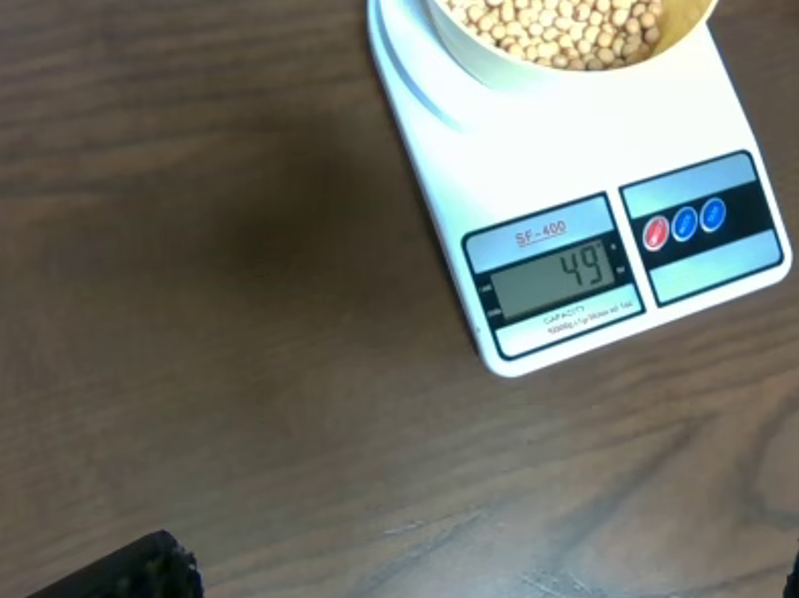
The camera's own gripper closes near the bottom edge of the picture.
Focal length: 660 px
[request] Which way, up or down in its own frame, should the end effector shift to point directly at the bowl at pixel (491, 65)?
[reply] Up
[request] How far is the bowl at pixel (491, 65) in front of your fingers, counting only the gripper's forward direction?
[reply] 0.183 m
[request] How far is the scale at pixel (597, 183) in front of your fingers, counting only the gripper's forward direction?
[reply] 0.214 m
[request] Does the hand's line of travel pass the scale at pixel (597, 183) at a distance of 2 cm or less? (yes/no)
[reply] No
